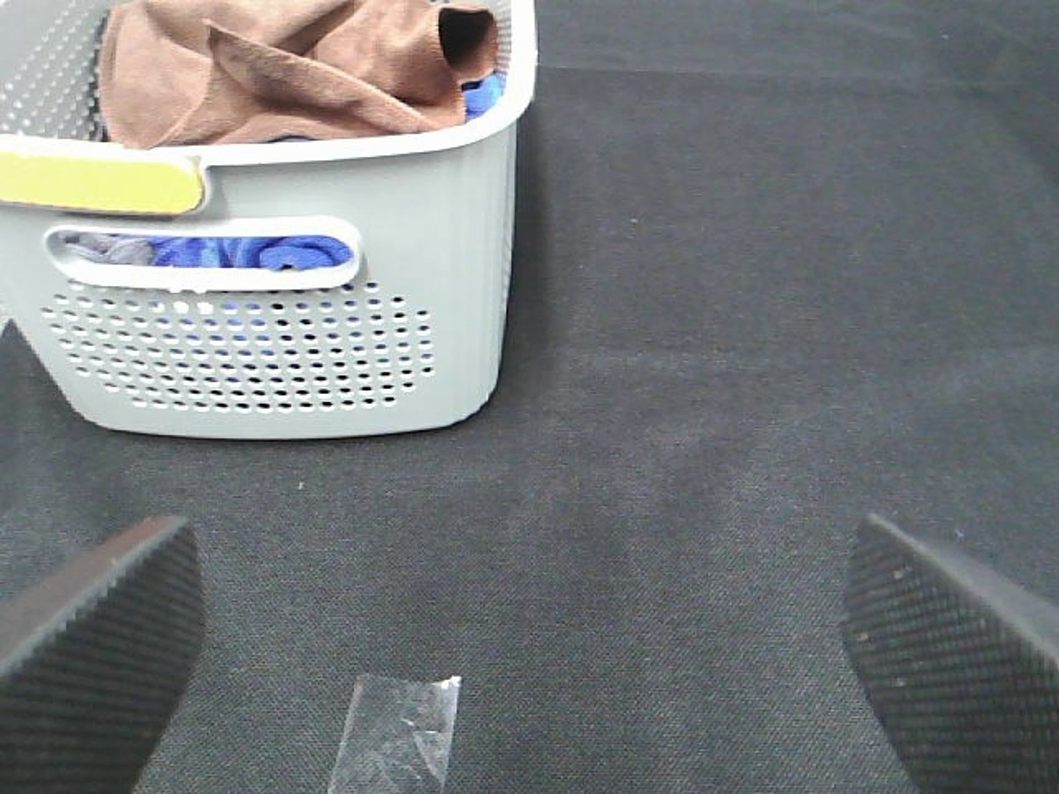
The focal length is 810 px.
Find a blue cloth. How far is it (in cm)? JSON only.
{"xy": [247, 253], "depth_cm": 32.8}
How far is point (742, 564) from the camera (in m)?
0.394
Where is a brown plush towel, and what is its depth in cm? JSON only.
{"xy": [283, 75], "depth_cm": 43.9}
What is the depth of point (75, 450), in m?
0.427
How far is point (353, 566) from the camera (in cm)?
38.8
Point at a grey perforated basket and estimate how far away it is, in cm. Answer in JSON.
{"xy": [283, 356], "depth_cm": 37.5}
